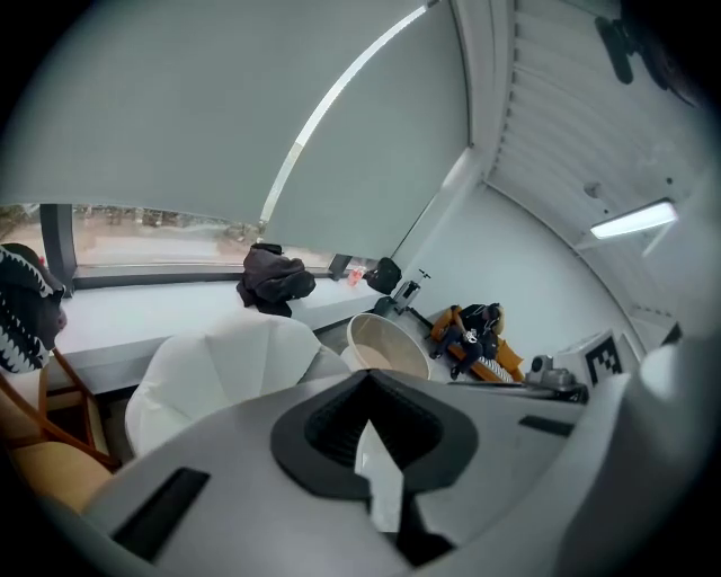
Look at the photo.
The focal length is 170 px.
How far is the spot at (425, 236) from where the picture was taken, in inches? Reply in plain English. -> From the viewpoint of this photo, the spot at (425, 236) is 78.2 inches away.
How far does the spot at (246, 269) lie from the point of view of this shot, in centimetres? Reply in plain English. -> From the lens, the spot at (246, 269) is about 73.6 centimetres away.
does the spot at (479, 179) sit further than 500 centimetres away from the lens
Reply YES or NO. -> NO
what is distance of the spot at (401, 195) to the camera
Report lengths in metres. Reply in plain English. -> The spot at (401, 195) has a depth from the camera of 1.330 metres.
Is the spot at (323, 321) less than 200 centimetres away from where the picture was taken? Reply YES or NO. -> YES
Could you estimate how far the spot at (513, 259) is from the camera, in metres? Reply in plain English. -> The spot at (513, 259) sits 2.258 metres from the camera.
